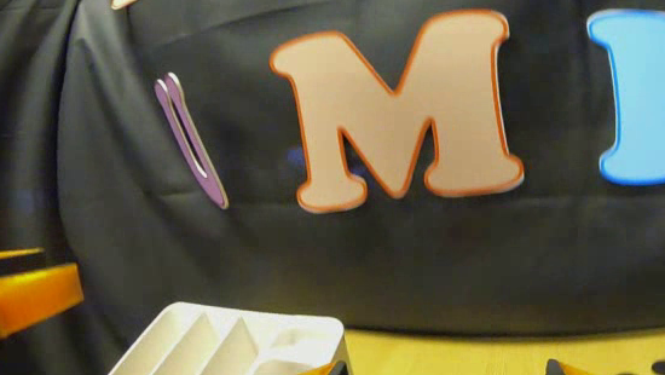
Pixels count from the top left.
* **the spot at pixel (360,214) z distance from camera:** 65 cm
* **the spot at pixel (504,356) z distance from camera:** 57 cm
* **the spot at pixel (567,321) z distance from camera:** 56 cm
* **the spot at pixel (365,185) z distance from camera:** 63 cm
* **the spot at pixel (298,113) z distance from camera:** 63 cm
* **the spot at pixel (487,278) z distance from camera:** 59 cm
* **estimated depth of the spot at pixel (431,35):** 52 cm
